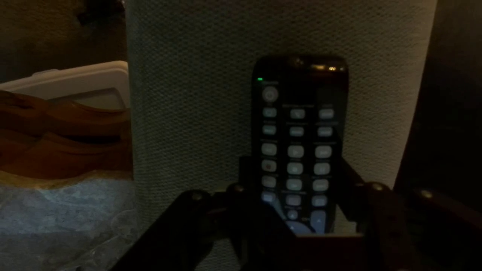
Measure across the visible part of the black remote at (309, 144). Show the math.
Actual size: about 4.9 cm
Opposite edges: (251, 141), (342, 147)
Size in pixels = sqrt((342 - 251)^2 + (147 - 141)^2) = 91 px
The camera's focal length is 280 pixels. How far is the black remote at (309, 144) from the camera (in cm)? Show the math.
Depth = focal length * actual size / size in pixels = 280 * 4.9 / 91 = 15.1 cm
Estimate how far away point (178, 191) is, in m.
0.21
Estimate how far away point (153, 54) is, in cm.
18.3
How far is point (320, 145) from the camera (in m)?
0.15
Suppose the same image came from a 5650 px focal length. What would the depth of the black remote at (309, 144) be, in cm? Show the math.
Depth = focal length * actual size / size in pixels = 5650 * 4.9 / 91 = 304.2 cm
